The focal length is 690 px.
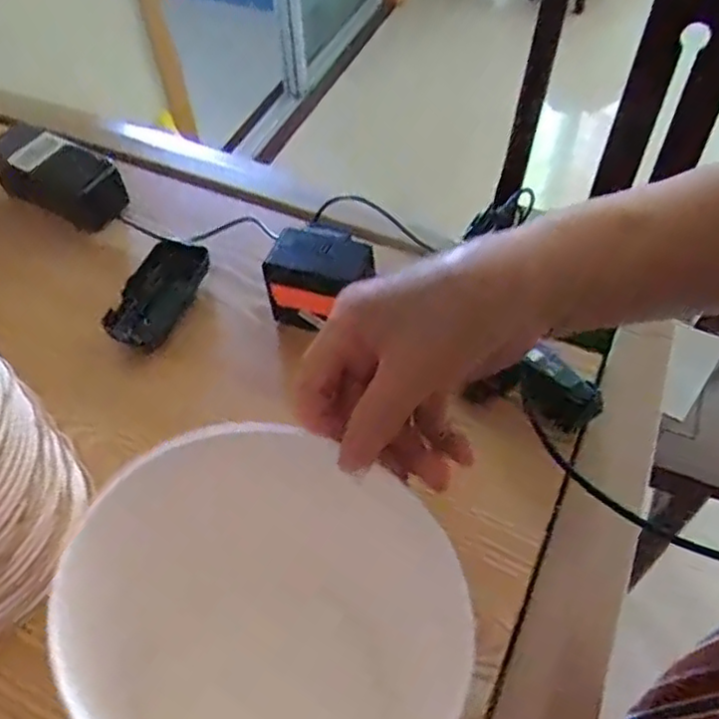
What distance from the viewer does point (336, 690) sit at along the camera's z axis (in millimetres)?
366

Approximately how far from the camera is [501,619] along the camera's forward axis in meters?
0.44

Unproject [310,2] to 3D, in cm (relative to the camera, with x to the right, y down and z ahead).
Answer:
(-16.7, -120.7, 232.6)

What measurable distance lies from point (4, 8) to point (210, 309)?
3.183ft

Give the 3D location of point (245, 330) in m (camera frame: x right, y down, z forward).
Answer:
(-0.094, -0.024, 0.564)

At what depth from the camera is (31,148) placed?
0.64m

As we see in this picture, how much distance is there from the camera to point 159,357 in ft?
1.82

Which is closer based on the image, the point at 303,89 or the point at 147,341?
the point at 147,341

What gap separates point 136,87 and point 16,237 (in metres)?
0.83

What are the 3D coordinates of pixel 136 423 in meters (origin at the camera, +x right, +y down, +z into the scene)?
(-0.171, 0.049, 0.527)

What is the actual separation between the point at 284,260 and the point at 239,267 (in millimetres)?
113

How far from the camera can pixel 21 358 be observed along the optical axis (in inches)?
21.97

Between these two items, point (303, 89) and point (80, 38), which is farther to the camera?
point (303, 89)

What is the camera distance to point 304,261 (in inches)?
20.33

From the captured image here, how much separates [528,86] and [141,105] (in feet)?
2.46

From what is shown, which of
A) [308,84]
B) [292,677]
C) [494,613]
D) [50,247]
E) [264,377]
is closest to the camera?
[292,677]

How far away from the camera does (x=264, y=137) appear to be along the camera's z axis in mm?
2466

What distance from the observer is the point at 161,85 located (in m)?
1.40

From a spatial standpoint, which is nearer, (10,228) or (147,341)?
(147,341)

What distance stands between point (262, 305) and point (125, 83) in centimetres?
97.2

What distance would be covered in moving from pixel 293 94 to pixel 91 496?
204.8 cm

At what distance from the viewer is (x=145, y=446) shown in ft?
1.69

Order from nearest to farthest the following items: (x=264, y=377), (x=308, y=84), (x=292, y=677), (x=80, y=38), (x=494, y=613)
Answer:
(x=292, y=677), (x=494, y=613), (x=264, y=377), (x=80, y=38), (x=308, y=84)
